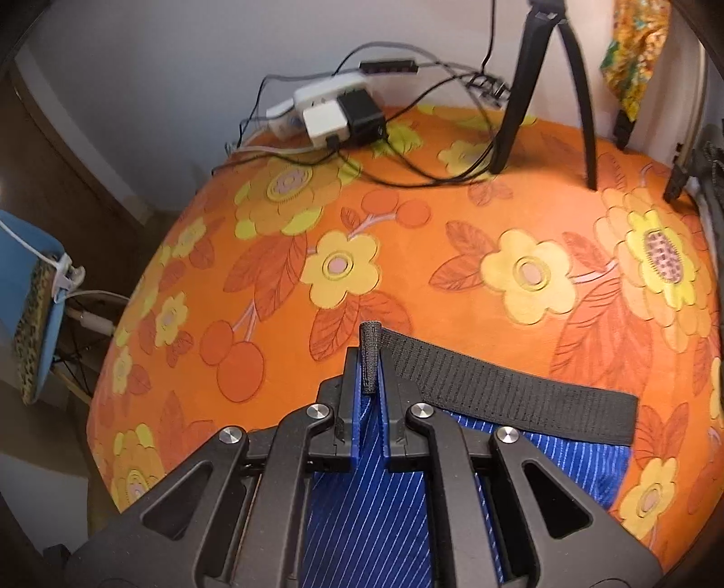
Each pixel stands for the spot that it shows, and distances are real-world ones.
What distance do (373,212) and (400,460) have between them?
20.5 cm

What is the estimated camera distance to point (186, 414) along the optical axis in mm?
191

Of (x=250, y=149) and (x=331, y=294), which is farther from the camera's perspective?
(x=250, y=149)

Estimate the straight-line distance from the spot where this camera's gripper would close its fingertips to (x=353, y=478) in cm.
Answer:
7.4

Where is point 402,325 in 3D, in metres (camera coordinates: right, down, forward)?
(0.026, 0.026, 0.181)

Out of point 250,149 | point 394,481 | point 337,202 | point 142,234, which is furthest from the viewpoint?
point 142,234

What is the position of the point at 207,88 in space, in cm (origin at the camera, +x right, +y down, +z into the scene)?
(-30.9, -39.2, 38.6)

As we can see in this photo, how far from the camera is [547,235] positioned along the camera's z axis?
181 millimetres

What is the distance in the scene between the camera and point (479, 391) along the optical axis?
0.428 feet

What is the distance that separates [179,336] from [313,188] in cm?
21.0

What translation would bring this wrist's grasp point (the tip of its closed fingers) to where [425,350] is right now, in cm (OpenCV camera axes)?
(3.2, -0.2, 1.3)

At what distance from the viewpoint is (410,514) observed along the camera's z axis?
11.5 centimetres

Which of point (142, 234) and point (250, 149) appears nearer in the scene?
point (250, 149)

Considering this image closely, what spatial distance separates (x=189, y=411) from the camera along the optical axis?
19.1 cm

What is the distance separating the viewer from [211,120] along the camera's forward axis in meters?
0.470

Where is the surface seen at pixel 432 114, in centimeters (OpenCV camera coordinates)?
(8.9, -22.0, 30.1)

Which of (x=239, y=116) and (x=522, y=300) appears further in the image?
(x=239, y=116)

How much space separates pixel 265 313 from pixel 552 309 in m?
0.216

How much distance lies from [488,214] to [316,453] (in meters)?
0.207

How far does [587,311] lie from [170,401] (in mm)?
355

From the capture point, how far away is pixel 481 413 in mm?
123

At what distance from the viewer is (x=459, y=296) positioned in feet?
0.587

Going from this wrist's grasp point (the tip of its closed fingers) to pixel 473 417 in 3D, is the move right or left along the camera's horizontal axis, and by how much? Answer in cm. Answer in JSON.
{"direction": "right", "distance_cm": 5.5}

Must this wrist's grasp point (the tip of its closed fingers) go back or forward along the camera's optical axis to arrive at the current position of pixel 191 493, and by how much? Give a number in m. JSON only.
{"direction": "back", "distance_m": 0.082}

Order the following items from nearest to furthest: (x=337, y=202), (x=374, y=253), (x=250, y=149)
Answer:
(x=374, y=253) → (x=337, y=202) → (x=250, y=149)

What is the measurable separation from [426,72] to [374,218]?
0.682ft

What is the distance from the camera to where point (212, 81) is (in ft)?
1.207
